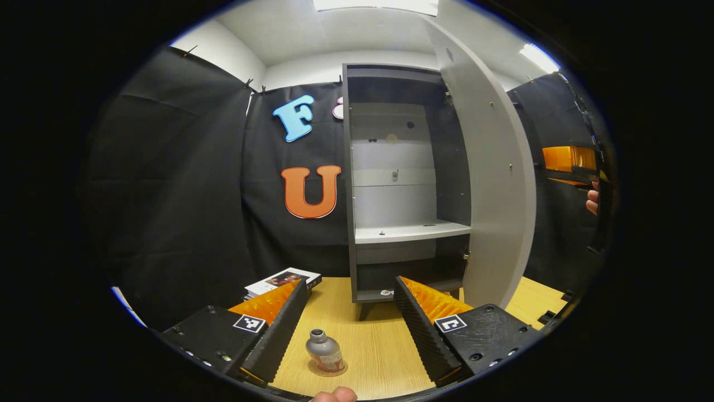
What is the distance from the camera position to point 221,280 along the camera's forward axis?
62.4cm

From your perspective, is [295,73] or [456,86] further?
[295,73]

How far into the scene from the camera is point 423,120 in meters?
0.676

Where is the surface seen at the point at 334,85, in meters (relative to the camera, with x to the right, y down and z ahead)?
(-0.141, -0.875, 0.941)

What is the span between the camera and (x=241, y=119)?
2.576ft

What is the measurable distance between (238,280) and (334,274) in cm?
52.9

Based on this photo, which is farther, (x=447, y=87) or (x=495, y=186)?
(x=447, y=87)

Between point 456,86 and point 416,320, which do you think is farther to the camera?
point 456,86

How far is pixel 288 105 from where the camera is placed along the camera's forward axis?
0.912 m

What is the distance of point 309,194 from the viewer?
2.802 ft

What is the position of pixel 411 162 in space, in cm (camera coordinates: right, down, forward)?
(22.6, -18.1, 68.3)

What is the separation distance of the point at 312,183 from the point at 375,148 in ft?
1.219

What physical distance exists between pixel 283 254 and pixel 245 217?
1.012ft

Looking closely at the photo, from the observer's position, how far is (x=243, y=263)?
2.497 feet

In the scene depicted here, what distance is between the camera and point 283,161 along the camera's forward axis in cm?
87.6

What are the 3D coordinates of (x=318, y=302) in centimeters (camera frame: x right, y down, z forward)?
(-14.6, 44.2, 58.4)

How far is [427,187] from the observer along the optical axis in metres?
0.683

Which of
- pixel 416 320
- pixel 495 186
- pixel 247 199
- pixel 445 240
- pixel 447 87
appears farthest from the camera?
pixel 247 199

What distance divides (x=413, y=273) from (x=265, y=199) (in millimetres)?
789

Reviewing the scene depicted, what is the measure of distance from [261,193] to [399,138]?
73.3 cm

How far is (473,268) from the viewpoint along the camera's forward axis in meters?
0.391

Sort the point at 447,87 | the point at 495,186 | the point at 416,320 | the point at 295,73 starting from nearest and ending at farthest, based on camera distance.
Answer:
the point at 416,320 < the point at 495,186 < the point at 447,87 < the point at 295,73

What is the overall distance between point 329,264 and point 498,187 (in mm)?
802
